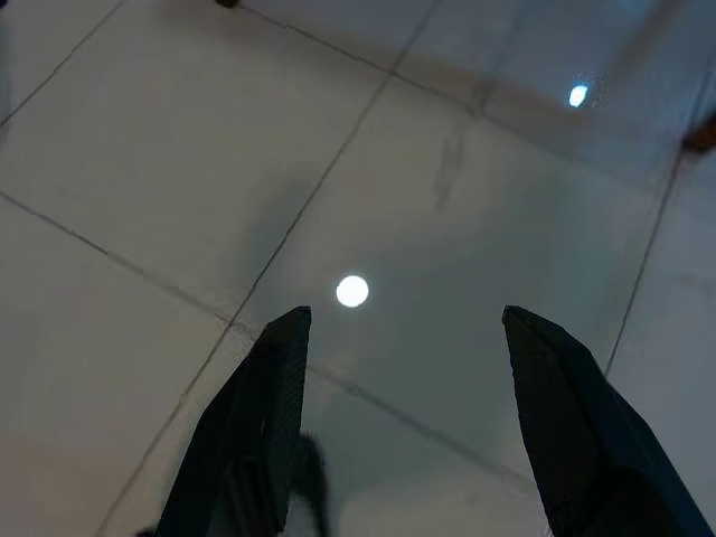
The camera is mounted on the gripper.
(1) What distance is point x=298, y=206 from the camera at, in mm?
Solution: 844
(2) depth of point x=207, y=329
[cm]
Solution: 77.2
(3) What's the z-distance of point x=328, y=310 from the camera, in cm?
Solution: 78.5
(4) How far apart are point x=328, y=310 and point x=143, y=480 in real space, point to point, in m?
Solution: 0.384
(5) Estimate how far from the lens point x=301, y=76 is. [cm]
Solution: 92.8
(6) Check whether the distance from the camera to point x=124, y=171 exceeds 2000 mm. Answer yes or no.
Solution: No.
